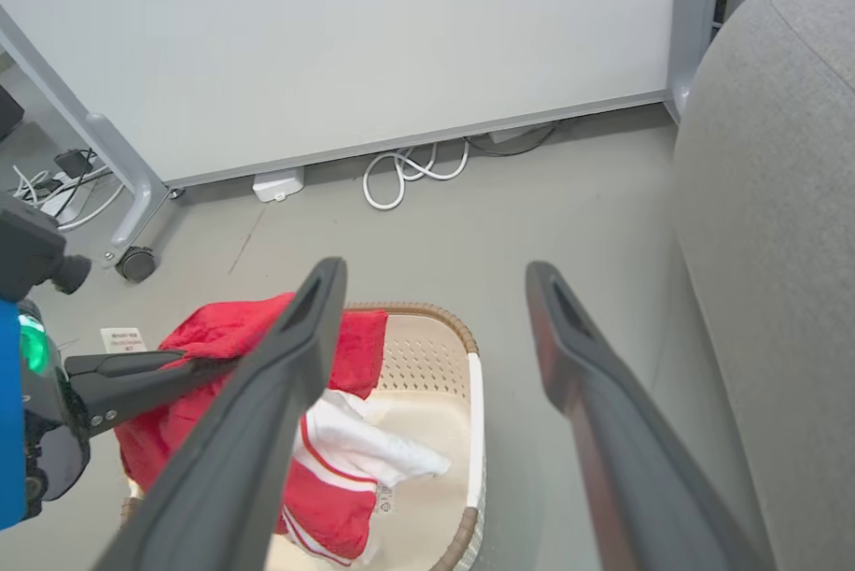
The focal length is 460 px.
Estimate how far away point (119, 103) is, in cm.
75.6
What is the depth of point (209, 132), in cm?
79.1
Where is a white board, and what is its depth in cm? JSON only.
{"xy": [268, 39], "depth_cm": 66.2}
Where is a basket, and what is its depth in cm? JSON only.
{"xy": [426, 399], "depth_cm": 51.8}
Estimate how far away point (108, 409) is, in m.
0.226
